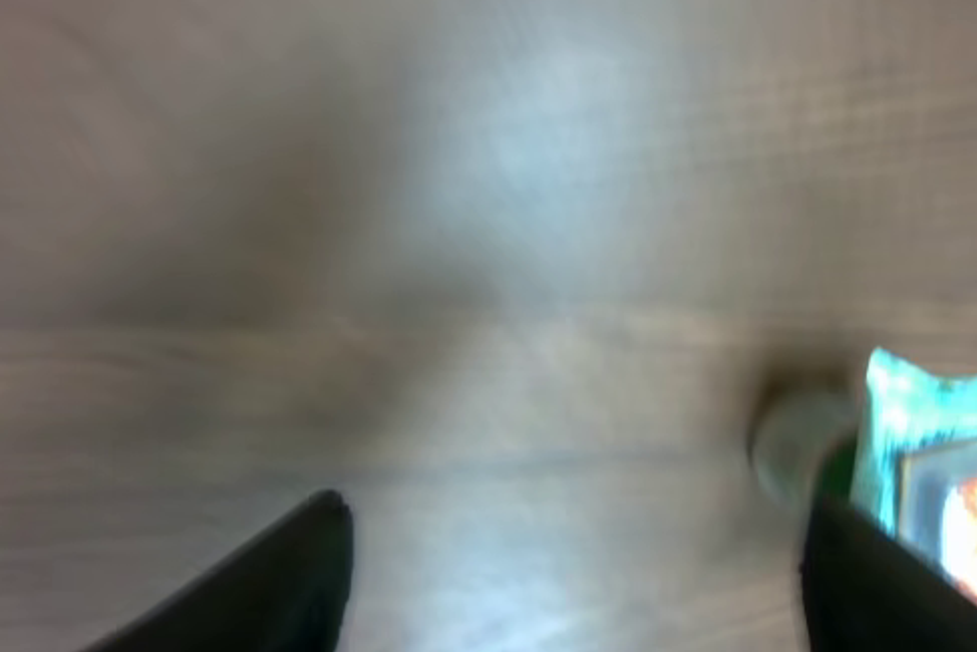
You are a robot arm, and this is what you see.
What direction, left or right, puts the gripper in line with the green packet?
Right.
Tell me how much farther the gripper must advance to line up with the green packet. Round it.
13 centimetres.
